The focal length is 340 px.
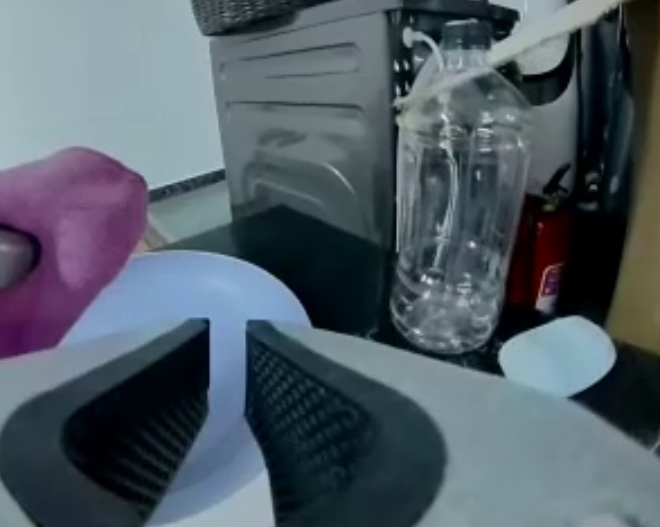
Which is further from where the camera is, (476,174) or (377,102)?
(377,102)

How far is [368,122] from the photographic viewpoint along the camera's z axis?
1.579 ft

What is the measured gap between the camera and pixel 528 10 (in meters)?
0.829

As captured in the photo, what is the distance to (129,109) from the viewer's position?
5.165 feet

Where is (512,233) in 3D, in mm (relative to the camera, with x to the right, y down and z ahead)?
(121, -15, 229)

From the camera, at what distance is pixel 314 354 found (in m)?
0.095

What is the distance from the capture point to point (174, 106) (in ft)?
5.812

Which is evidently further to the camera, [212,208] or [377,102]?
[212,208]

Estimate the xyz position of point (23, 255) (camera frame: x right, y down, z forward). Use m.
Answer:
(-0.125, 0.006, 0.109)

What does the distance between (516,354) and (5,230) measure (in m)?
0.310

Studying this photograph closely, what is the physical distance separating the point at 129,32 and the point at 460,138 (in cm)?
203.9

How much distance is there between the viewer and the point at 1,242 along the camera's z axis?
99 mm

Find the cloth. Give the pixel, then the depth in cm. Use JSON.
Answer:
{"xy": [82, 230], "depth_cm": 12.3}

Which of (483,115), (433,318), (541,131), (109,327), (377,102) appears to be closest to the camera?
(483,115)

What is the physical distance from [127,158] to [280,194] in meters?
1.508

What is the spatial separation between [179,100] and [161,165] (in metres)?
0.435

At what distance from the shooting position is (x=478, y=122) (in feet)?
0.601

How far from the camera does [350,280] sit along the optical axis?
35.7cm
